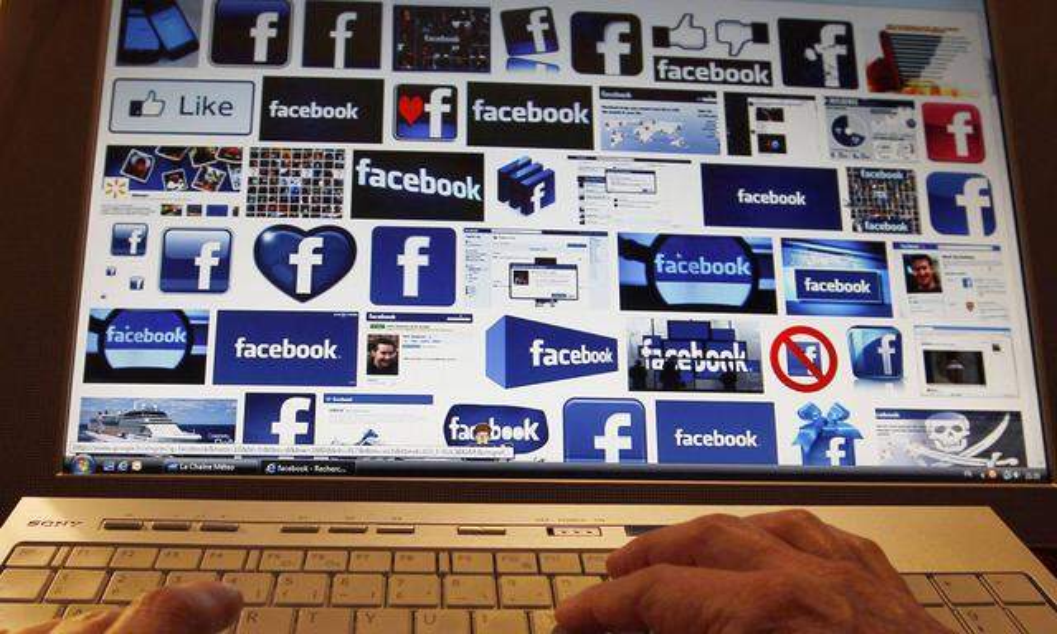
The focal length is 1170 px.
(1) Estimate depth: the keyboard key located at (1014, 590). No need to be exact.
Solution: 13 in.
